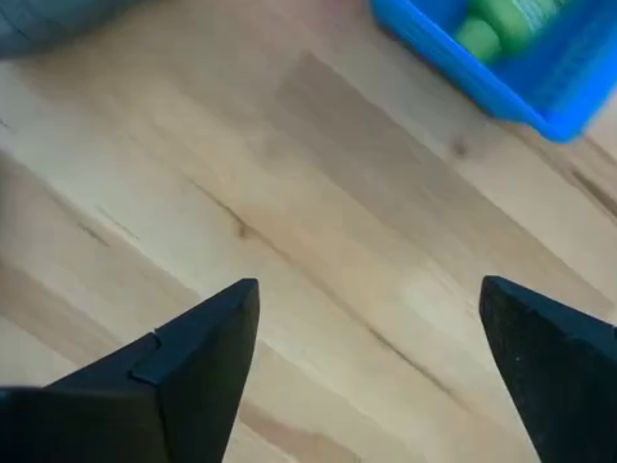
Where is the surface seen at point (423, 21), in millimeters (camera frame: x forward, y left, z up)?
(153, -43, 79)

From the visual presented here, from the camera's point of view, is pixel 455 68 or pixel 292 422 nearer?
pixel 455 68

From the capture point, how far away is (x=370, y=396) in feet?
0.753

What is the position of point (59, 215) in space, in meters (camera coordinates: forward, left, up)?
(0.223, 0.126, 0.008)

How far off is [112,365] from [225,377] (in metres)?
0.024

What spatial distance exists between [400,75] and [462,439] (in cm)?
20.4

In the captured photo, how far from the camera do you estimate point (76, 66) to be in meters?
0.215

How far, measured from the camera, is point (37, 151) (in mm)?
220

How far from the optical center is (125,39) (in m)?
0.213

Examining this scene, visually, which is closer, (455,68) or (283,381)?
(455,68)

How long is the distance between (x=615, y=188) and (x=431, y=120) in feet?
0.355

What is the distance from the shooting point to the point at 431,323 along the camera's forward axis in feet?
0.735

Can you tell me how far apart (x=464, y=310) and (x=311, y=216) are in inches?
3.85

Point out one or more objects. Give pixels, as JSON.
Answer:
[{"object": "green tube", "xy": [504, 19]}]

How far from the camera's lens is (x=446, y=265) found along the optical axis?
220mm

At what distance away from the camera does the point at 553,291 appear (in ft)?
0.724

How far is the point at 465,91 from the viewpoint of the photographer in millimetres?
207
